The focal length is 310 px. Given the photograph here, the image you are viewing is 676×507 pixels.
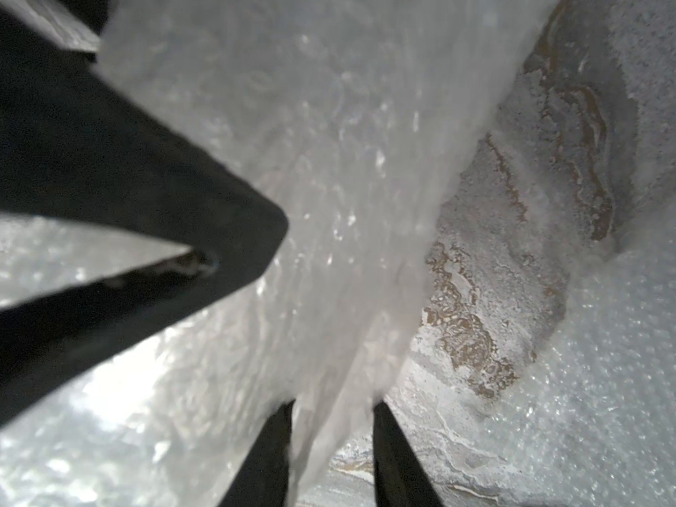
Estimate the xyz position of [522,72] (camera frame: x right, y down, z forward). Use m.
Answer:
(0.084, -0.077, 0.143)

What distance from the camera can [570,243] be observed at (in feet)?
0.561

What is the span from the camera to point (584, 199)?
0.541 feet

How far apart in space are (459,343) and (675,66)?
165 mm

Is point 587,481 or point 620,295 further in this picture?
point 587,481

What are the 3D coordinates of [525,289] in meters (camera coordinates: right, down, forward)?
(0.103, 0.018, 0.175)

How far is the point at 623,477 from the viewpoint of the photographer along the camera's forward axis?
0.754 ft

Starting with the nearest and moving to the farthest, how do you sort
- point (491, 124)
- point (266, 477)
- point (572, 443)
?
point (266, 477), point (491, 124), point (572, 443)

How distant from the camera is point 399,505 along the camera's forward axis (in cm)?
6.4

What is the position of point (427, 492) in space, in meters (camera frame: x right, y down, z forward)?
(0.018, 0.045, 0.065)

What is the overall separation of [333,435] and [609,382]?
0.176m

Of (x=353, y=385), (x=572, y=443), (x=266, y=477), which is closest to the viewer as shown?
(x=266, y=477)

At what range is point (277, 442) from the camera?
7.9cm

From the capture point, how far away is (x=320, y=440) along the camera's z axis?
0.598 feet

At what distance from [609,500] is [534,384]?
0.129 metres

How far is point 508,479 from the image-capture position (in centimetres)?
21.5

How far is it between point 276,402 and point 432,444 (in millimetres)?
102

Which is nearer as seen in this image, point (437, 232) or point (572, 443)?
point (437, 232)

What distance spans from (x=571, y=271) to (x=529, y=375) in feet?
0.205

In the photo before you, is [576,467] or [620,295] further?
[576,467]

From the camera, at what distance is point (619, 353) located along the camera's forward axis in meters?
0.196

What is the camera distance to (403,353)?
176 millimetres

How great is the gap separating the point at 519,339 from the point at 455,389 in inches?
1.81
